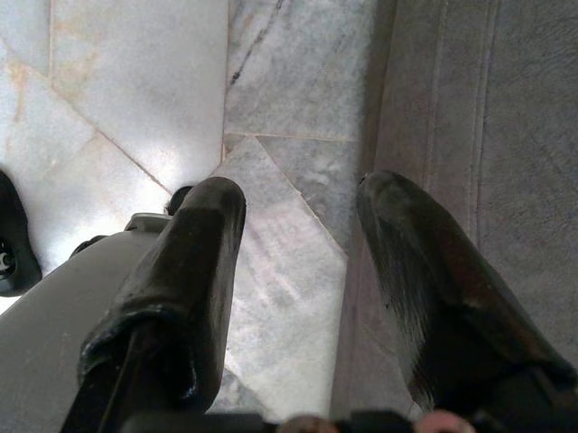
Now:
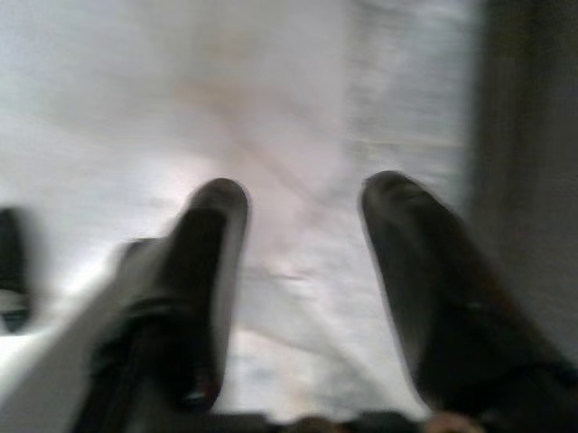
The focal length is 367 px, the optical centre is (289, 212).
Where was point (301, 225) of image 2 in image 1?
hidden
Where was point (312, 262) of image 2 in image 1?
hidden
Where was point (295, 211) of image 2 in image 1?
hidden
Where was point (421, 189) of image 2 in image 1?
on the gripper
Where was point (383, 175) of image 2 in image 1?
on the gripper
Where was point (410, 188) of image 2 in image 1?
on the gripper
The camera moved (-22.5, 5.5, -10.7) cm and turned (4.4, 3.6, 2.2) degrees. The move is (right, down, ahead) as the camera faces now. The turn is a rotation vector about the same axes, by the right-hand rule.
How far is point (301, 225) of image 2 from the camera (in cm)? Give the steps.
Match in image 1: hidden, so can't triangulate
Depth ≈ 70.5 cm
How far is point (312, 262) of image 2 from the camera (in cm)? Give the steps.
Match in image 1: hidden, so can't triangulate
Depth ≈ 71.5 cm
